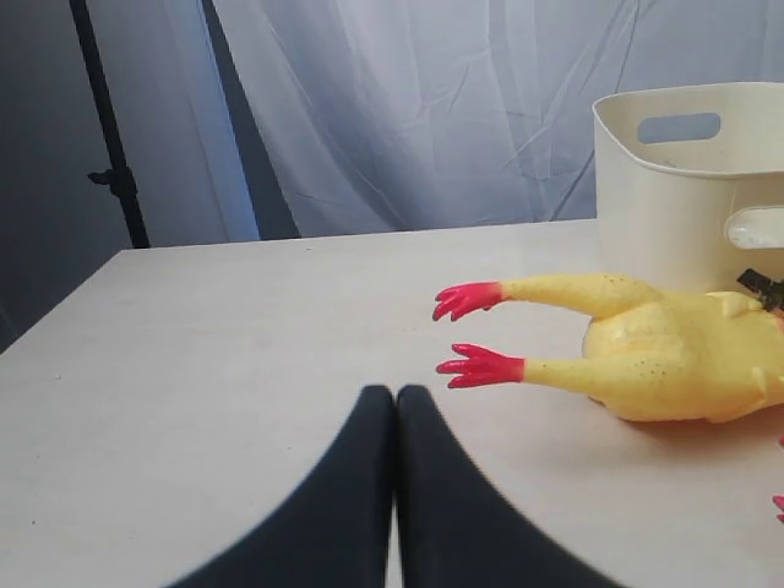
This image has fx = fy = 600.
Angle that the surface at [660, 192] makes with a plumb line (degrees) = 8
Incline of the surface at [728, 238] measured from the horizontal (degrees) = 88
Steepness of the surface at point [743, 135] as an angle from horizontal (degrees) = 85
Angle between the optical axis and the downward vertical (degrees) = 61
